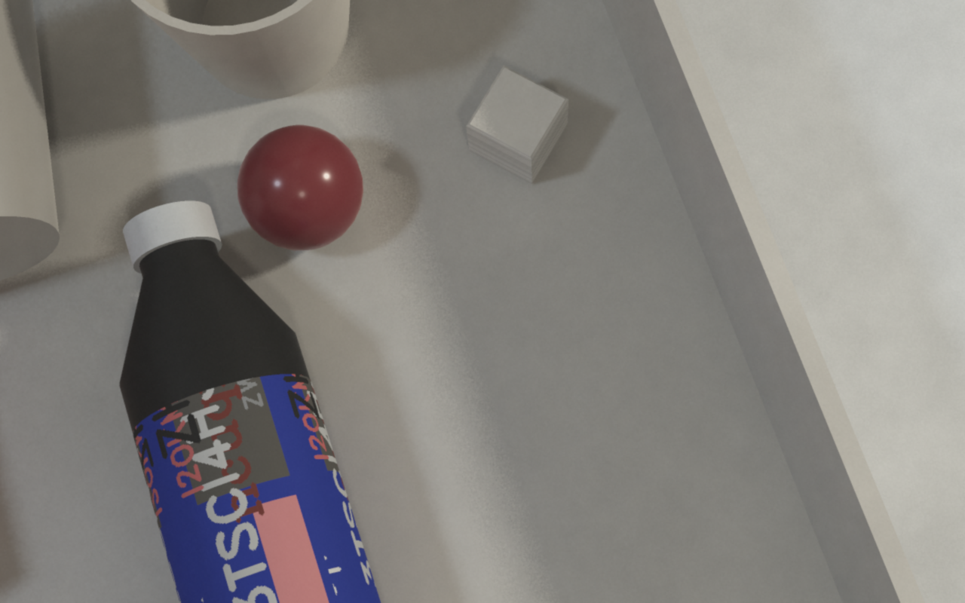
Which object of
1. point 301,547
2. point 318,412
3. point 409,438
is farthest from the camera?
point 409,438

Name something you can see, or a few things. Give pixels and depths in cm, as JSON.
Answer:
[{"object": "ball", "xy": [300, 188], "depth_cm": 47.4}]

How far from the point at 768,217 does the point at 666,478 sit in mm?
101

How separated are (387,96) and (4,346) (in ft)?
0.530

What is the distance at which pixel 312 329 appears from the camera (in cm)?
50.5

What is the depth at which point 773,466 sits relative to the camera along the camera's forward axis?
1.596 ft

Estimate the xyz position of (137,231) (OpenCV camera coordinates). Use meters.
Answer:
(-0.112, -0.023, 0.472)

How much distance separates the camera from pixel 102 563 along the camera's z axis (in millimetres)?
487

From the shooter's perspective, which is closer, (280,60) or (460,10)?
(280,60)

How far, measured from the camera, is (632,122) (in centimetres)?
52.0

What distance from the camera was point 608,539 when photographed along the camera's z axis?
0.483m

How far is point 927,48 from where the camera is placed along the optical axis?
52.6 centimetres

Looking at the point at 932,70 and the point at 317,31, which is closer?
the point at 317,31

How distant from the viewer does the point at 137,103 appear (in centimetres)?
52.9

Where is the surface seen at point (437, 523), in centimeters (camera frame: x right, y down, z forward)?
(-1.5, 7.4, 48.6)

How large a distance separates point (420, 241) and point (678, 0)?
0.132 m

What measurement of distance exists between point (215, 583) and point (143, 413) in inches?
2.31

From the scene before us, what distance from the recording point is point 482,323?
503mm
